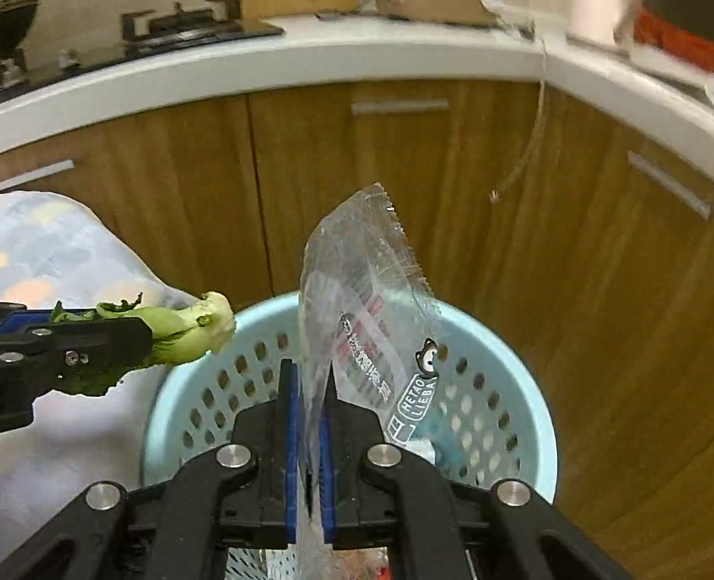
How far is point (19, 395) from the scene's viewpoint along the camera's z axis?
0.245 feet

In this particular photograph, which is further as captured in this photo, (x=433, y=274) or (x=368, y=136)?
(x=433, y=274)

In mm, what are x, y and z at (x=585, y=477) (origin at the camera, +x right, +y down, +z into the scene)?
(432, 344, 629)

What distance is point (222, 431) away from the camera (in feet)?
1.06

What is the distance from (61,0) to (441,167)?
93.9cm

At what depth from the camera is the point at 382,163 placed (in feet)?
1.86

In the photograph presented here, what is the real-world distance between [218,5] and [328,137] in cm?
38.6

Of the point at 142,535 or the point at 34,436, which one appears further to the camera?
the point at 34,436

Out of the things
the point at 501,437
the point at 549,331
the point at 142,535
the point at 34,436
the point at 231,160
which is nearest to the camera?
the point at 142,535

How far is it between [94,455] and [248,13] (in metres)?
0.92

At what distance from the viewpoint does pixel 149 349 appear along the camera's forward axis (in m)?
0.15

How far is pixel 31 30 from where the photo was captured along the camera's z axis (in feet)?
2.02

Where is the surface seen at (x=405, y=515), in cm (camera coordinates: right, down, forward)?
(0.9, 3.9, 6.5)

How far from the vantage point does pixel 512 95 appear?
1.807 feet

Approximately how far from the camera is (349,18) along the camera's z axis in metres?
0.67

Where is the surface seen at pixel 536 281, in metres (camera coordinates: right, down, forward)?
(0.325, -0.013, 0.702)

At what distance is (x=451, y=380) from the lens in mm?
345

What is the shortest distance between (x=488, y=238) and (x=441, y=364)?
1.484ft

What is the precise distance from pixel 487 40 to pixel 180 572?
2.174 feet

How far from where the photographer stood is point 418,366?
5.92 inches

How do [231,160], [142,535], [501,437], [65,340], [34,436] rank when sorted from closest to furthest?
[142,535], [65,340], [34,436], [501,437], [231,160]

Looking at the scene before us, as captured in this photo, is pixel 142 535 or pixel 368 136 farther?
pixel 368 136

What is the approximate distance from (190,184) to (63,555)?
0.50m
